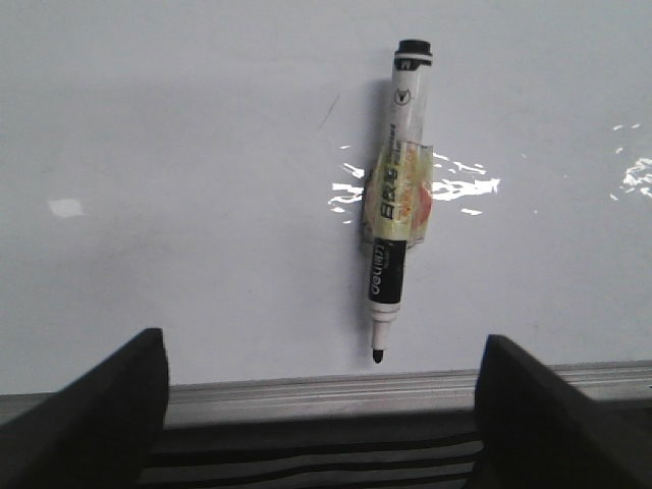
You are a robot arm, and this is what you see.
Using the gripper's own axes, the move from the fingertips to the slim round marker seen at 413,56 is 3.5 cm to the right, 6.4 cm up and 10.6 cm forward.
